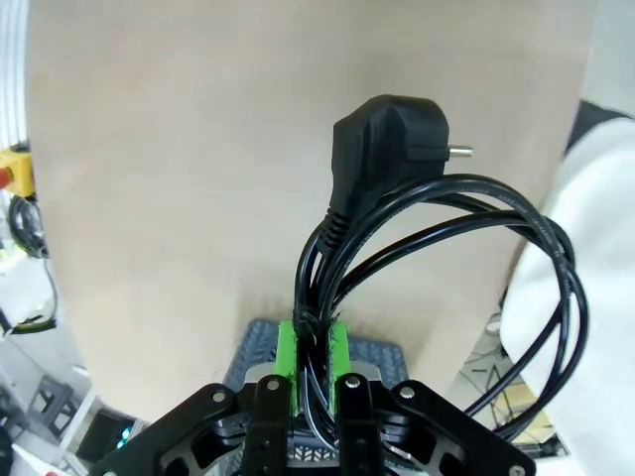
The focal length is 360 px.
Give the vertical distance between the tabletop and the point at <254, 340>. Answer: 4.2 cm
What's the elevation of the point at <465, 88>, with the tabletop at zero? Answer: 0.0 cm
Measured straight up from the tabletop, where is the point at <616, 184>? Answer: 6.8 cm
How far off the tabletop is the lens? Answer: 31.9 cm
